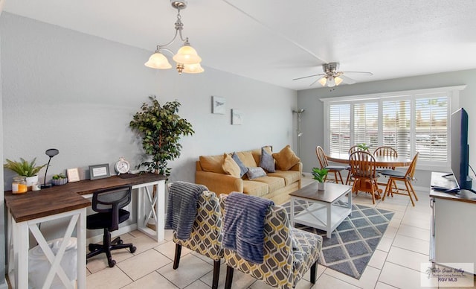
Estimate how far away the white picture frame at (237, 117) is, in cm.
480.5
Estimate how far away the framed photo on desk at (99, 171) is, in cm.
279.7
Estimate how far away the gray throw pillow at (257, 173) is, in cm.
440.6
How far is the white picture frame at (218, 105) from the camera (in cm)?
437.1
